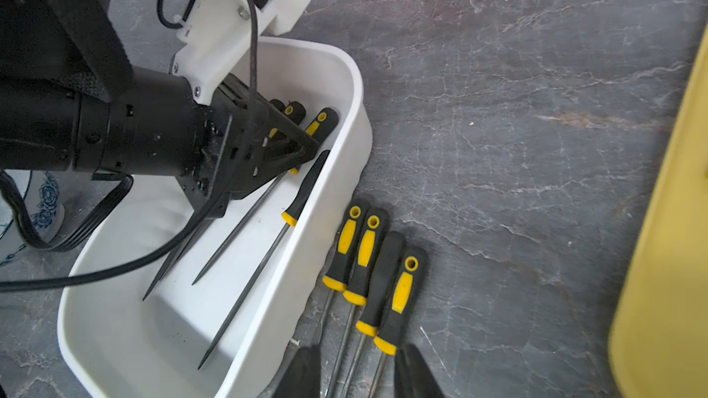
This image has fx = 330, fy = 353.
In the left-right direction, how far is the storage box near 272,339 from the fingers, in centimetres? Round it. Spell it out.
Left five centimetres.
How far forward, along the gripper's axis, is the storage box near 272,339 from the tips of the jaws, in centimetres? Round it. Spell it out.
Seven centimetres.
